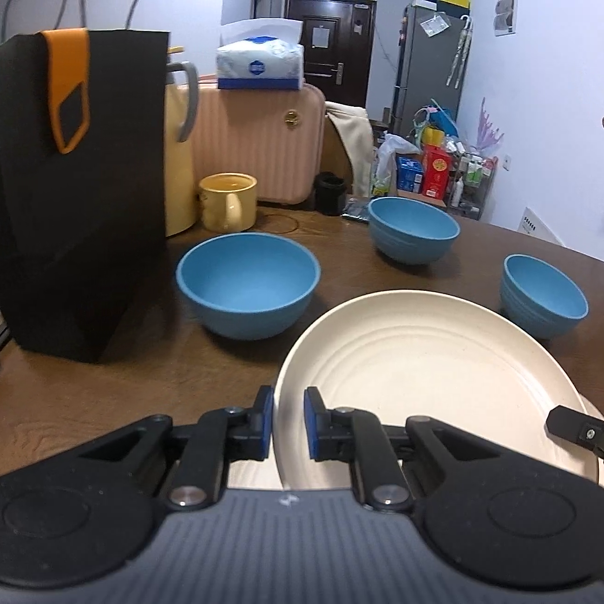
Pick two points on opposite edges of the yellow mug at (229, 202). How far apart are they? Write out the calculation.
Real size ≈ 9.2 cm
Endpoints: (201, 202), (256, 202)
Apparent size = 256 - 201 = 55 px
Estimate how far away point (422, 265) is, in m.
0.537
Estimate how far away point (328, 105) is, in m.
0.782
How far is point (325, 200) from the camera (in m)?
0.637
